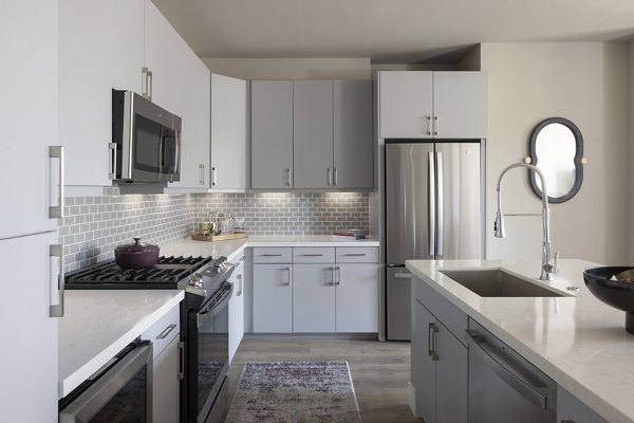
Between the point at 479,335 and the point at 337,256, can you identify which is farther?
the point at 337,256

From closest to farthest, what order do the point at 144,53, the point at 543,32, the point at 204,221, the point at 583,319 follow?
the point at 583,319 → the point at 144,53 → the point at 543,32 → the point at 204,221

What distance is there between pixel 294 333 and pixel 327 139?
180cm

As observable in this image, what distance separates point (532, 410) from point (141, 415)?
3.98 ft

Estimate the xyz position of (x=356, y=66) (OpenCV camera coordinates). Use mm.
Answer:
(391, -1434, 4832)

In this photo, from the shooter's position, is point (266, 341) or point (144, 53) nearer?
point (144, 53)

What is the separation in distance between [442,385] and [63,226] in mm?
1882

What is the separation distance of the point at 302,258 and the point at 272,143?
3.66 ft

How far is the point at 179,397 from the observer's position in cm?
209

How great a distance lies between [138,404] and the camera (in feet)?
5.23

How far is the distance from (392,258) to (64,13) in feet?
10.5

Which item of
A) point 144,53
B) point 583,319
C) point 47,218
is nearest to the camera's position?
point 47,218

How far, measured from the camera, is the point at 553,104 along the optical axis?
14.5 ft

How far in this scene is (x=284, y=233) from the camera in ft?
16.2

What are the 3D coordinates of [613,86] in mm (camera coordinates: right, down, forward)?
(2677, -1131, 4422)

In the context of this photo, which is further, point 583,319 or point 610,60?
point 610,60

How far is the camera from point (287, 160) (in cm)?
457

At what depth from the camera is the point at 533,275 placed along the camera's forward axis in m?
2.29

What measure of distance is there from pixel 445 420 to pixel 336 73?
3535 millimetres

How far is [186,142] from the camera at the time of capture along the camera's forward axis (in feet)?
11.1

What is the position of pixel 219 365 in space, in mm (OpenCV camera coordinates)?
(-529, 832, 2648)

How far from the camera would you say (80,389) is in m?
1.24

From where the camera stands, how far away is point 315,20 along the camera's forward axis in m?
3.82
